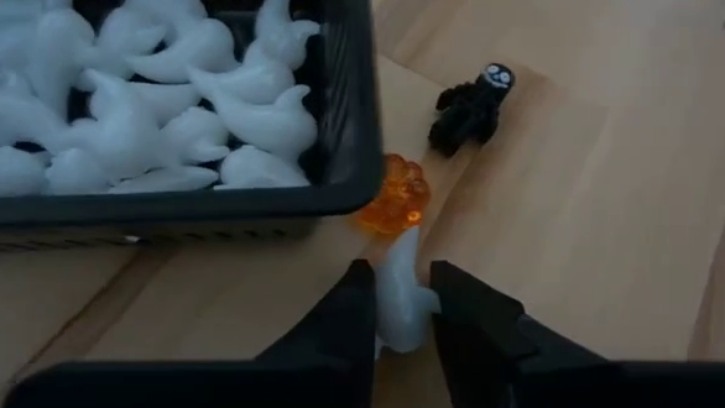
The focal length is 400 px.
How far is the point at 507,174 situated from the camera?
11.3 centimetres

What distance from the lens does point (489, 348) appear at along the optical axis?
2.62 inches

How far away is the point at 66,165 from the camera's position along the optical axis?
0.100m

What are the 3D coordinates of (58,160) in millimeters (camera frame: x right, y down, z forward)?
(-76, -11, 101)

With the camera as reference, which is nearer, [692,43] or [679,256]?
[679,256]

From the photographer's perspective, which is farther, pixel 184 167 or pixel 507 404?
pixel 184 167

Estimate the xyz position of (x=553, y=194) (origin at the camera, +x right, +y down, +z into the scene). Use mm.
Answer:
(54, -3, 112)

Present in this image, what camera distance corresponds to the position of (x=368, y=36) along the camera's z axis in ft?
0.213

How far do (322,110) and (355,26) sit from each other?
5.1 cm

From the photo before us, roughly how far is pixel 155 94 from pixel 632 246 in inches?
5.37

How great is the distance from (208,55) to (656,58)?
142 millimetres

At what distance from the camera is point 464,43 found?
0.128 m

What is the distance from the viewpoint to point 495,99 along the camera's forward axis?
4.64 inches

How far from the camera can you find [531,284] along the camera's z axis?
4.04 inches

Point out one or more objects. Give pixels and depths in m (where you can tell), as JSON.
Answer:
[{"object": "basket wall", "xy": [347, 124]}, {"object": "white ghost", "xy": [398, 296], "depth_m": 0.093}]

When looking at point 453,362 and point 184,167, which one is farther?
point 184,167

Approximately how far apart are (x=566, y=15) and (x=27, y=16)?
165mm

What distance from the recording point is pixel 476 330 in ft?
0.236
